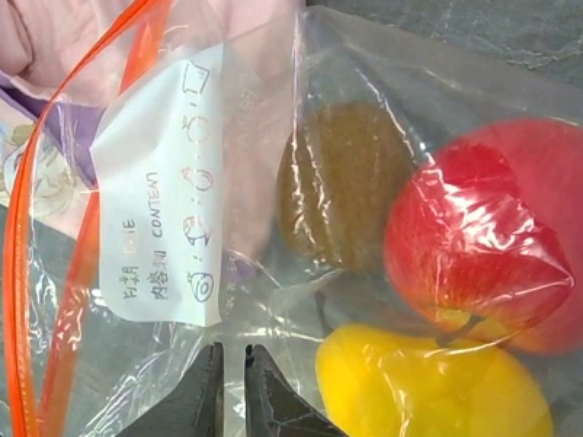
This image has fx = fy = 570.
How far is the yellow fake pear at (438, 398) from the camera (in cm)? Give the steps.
True span ≈ 7.7 cm
Opposite edges: (318, 382), (548, 414)
Span in the image = √((548 − 318)² + (414 − 382)²) = 232 px
Depth = focal length × true span ÷ span in the image = 570 × 7.7 ÷ 232 = 18.9 cm
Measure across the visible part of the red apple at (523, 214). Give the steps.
True span ≈ 7.0 cm
Opposite edges: (494, 340), (546, 119)
Span in the image = √((546 − 494)² + (340 − 119)²) = 227 px
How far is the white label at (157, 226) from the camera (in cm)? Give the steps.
True span ≈ 8.5 cm
Opposite edges: (157, 74), (157, 320)
Span in the image = 320 − 74 = 246 px
Depth = focal length × true span ÷ span in the image = 570 × 8.5 ÷ 246 = 19.7 cm
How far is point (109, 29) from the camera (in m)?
0.221
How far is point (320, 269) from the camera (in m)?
0.247
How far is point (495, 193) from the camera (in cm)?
16.0
